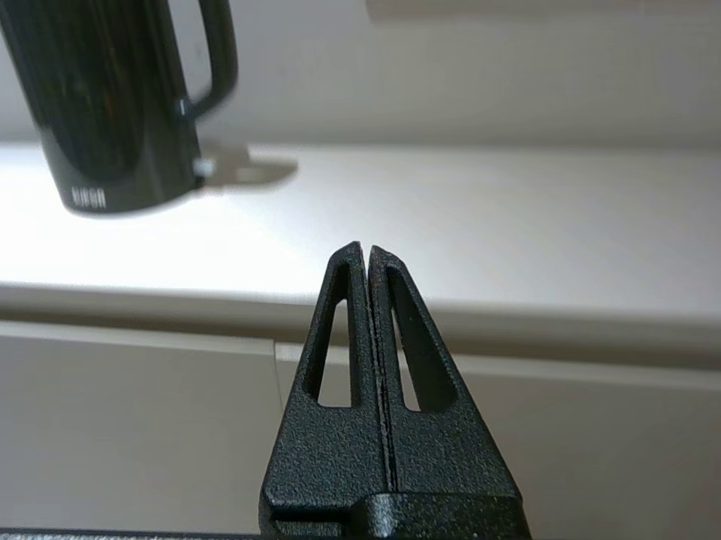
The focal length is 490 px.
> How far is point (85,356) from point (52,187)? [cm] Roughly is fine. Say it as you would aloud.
Twenty-two centimetres
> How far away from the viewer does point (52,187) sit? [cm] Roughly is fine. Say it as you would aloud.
Forty-eight centimetres
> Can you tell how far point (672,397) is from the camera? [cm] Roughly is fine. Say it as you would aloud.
Thirty-four centimetres
